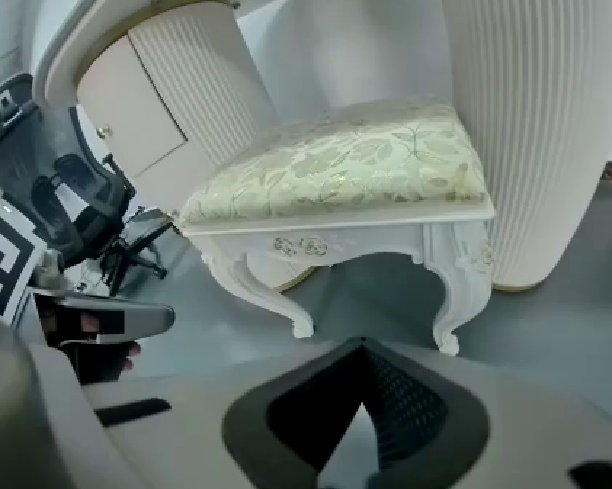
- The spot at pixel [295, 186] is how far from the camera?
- 17.4 cm
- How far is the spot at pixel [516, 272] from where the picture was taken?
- 31.2 cm
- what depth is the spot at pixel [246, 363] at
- 57.0 cm
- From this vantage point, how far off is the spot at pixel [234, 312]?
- 70.7 cm
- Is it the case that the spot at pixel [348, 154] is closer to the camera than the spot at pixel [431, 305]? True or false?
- True
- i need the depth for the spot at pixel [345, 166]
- 15.9 cm
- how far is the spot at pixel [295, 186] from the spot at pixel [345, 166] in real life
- 4.3 cm
